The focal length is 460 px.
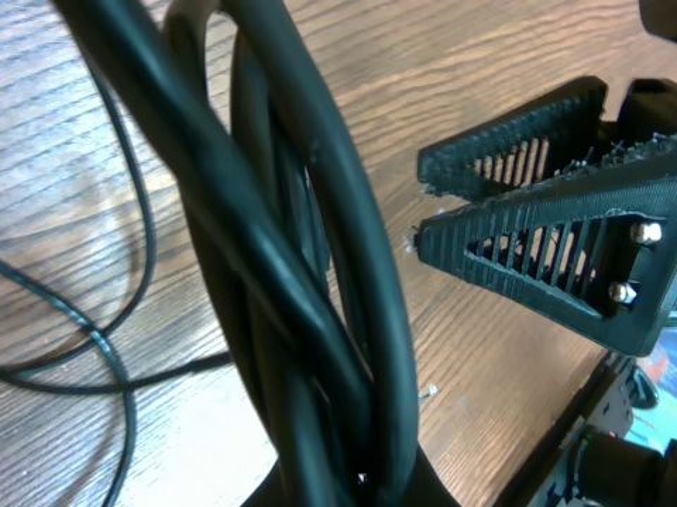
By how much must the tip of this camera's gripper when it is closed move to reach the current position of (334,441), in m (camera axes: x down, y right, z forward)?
(-0.005, -0.005, -0.026)

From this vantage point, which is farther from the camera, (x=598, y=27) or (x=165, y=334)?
(x=598, y=27)

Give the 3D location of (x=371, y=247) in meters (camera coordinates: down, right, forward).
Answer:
(-0.001, 0.005, 0.071)

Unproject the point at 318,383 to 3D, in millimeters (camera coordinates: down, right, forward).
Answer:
(20, -3, 72)

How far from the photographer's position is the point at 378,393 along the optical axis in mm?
74

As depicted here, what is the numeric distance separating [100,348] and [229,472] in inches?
4.07

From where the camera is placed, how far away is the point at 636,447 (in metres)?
0.379

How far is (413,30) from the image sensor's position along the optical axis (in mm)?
337

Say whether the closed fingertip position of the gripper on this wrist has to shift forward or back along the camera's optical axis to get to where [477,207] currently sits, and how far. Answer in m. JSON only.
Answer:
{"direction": "forward", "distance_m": 0.040}

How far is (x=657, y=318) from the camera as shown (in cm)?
13.0

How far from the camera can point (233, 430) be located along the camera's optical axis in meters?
0.268

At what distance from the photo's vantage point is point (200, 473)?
258mm

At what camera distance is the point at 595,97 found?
6.70 inches

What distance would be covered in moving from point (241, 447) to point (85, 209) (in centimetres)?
15.7

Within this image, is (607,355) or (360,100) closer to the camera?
(360,100)

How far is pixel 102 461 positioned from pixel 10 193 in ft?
0.442

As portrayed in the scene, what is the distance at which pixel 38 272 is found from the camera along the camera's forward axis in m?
0.216

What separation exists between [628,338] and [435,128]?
0.812 ft

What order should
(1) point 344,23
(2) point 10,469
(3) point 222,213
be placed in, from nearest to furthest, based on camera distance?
(3) point 222,213, (2) point 10,469, (1) point 344,23

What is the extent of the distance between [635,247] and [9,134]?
251 mm

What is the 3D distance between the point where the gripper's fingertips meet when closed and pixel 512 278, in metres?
0.073

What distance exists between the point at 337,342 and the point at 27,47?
0.741ft

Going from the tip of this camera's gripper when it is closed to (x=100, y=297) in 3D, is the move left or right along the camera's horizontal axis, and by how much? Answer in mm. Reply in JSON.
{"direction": "left", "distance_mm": 120}

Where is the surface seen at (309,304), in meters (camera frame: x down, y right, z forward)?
(0.008, -0.004, 0.068)

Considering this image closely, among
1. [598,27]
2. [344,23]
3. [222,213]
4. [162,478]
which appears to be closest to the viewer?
[222,213]

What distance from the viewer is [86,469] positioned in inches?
8.95

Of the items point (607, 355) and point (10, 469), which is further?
point (607, 355)
